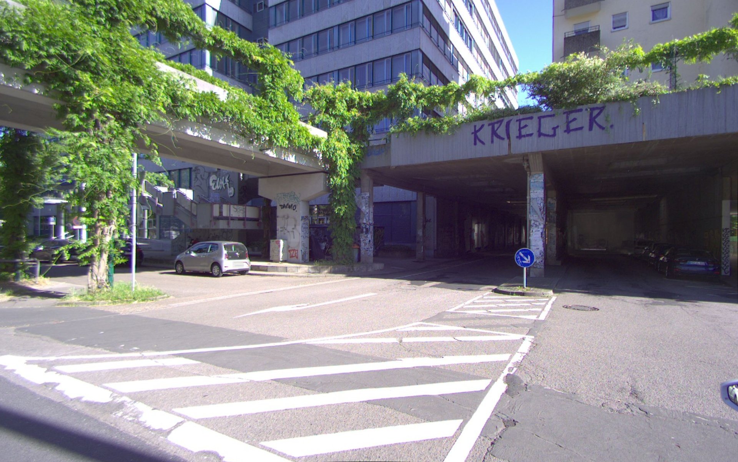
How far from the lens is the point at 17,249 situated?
1208 cm

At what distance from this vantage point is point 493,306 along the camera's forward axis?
30.4 ft

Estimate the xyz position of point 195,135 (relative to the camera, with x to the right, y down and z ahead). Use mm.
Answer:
(-5821, -3107, 12453)

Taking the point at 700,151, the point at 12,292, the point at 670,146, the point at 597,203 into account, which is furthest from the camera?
the point at 597,203

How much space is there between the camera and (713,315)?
8.29 meters

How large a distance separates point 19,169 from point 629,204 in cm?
5175

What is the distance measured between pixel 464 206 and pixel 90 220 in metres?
31.5

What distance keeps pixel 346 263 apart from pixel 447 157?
664 centimetres

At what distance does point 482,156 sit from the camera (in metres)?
15.9

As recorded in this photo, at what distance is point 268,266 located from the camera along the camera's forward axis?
17.6 meters

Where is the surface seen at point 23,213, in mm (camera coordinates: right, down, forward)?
(-11174, -641, 12151)

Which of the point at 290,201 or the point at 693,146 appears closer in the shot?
the point at 693,146

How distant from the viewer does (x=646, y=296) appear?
36.5 feet

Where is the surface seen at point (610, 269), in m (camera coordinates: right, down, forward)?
(12.75, 1.82, 20.25)

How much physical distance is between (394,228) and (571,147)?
1723 centimetres

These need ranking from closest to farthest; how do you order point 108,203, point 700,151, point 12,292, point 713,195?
point 108,203
point 12,292
point 700,151
point 713,195

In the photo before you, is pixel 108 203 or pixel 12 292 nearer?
pixel 108 203

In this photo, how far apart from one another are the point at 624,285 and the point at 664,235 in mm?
21696

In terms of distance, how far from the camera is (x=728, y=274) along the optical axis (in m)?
17.7

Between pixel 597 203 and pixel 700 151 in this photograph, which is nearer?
pixel 700 151

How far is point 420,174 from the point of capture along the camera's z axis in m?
21.4

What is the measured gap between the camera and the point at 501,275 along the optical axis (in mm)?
16952

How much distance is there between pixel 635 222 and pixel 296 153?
1846 inches
